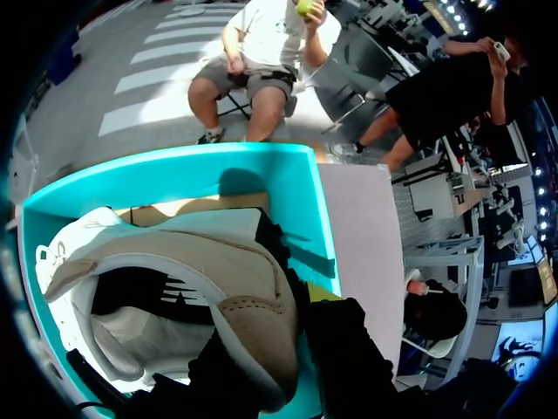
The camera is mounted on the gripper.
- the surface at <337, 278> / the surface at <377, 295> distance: 11 in
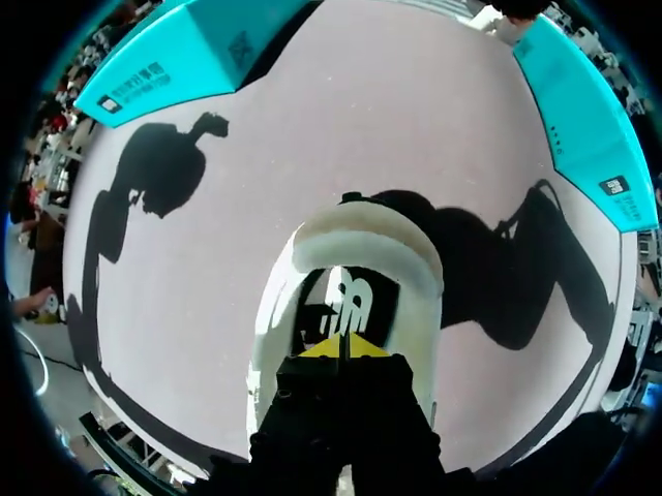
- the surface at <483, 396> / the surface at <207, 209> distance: 14 in
